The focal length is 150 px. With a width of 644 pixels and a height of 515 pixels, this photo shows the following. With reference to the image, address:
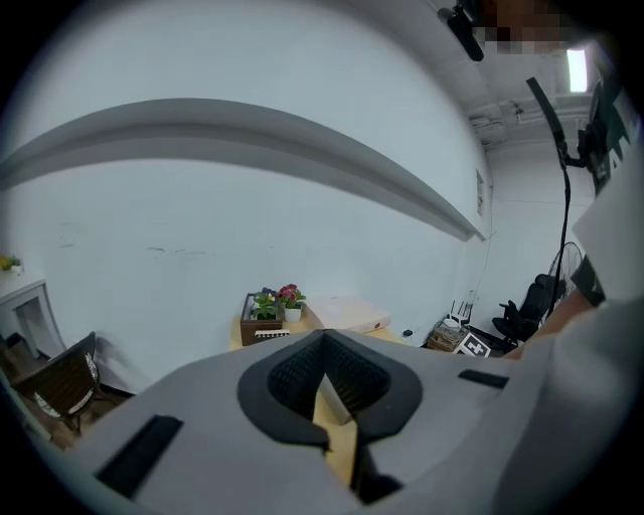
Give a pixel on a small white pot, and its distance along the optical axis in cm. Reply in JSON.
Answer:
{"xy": [293, 314], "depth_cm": 57.0}

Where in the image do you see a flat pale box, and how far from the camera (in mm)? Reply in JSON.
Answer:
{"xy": [348, 314], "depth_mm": 589}

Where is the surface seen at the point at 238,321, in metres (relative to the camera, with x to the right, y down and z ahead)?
(-0.324, 0.249, 0.520)

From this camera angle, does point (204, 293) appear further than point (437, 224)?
No

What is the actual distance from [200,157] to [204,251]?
35.5 cm

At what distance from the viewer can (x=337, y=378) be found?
0.09m

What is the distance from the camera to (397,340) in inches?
20.65

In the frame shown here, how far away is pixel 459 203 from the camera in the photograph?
92.7 cm

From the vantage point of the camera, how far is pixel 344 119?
444 mm

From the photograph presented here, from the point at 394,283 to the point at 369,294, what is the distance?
0.22 m

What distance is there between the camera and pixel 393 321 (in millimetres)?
1032

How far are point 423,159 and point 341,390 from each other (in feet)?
3.29

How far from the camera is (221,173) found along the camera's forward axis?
1.493 feet

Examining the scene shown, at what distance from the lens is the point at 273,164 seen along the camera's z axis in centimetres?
52.4

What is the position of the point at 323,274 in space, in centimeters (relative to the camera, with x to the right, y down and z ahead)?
(0.4, 7.9, 70.7)

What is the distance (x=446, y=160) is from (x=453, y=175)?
14.4cm

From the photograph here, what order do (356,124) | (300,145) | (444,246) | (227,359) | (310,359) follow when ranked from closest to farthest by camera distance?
(227,359) < (310,359) < (356,124) < (300,145) < (444,246)

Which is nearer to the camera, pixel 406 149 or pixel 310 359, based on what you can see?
pixel 310 359

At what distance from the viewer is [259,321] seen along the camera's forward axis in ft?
1.35
